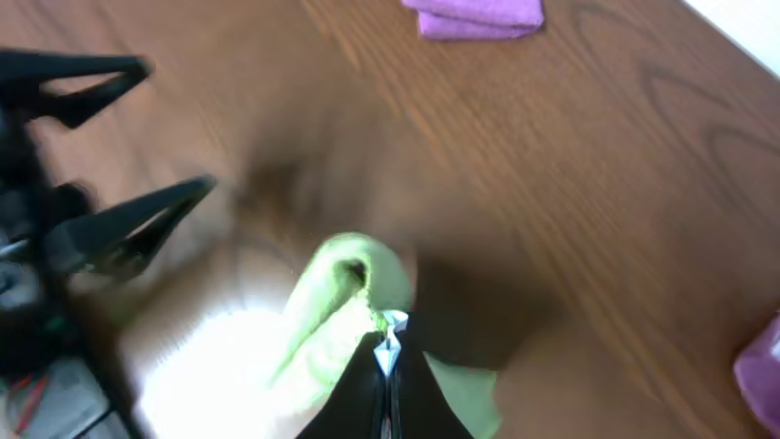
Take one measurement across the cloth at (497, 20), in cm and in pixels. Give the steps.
Physical size ~ 13.3 cm
Opposite edges: (418, 20), (542, 20)
Apparent size = 542 - 418 = 124 px
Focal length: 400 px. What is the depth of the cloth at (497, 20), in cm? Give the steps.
Depth = focal length * physical size / apparent size = 400 * 13.3 / 124 = 42.9 cm
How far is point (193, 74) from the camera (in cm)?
45.1
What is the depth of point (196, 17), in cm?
46.9
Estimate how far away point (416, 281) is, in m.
0.388
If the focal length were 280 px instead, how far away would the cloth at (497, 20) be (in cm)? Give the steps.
Depth = focal length * physical size / apparent size = 280 * 13.3 / 124 = 30.0 cm
